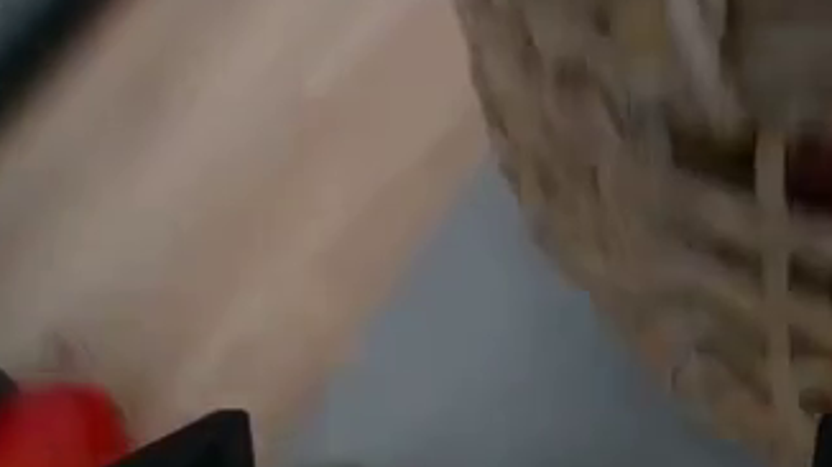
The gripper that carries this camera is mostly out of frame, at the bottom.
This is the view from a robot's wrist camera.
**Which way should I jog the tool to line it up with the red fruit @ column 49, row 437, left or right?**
left

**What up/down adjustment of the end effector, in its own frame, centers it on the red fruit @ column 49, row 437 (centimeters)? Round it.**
down by 10 centimeters

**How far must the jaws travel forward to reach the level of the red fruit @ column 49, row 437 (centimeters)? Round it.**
18 centimeters

